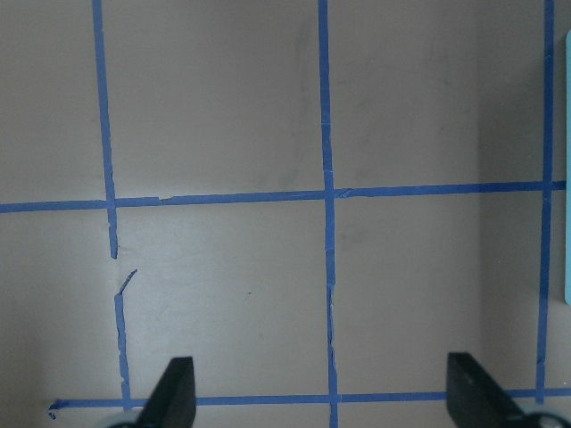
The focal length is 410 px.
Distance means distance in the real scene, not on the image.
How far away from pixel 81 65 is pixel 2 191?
17.1 centimetres

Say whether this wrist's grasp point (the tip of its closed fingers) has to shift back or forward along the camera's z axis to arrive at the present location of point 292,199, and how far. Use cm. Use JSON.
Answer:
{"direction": "forward", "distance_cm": 30.3}

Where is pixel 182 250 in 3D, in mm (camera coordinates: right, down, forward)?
(-124, 45, 472)

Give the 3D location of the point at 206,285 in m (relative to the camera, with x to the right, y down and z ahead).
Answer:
(-0.097, 0.086, 0.476)

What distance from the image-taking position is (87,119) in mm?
458

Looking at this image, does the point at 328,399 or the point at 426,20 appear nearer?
the point at 426,20

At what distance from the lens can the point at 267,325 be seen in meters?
0.480

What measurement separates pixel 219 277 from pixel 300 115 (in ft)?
0.672

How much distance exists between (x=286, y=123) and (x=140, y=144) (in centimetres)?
16.5

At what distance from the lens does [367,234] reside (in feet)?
1.524

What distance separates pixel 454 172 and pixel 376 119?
10.4 cm

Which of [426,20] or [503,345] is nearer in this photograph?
[426,20]

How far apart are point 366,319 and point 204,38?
361mm

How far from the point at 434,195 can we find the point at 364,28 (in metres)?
0.197

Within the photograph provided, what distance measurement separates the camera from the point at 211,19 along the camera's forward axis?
44.3 cm

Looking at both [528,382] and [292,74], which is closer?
[292,74]

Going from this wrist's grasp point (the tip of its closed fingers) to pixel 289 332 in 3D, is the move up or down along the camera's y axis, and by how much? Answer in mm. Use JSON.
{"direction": "down", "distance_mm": 81}

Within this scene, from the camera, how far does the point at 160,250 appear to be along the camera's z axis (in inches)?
18.62

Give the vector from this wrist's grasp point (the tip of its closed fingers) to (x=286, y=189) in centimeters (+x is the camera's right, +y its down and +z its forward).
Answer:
(-1.5, -8.4, 30.2)

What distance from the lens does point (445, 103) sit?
0.446 meters

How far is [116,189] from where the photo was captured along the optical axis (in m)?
0.466

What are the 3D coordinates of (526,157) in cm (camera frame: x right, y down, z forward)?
(25.8, -5.9, 45.0)

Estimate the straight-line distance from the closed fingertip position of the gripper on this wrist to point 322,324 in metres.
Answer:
0.327

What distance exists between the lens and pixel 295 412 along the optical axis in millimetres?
490

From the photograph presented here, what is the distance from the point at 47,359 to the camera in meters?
0.491
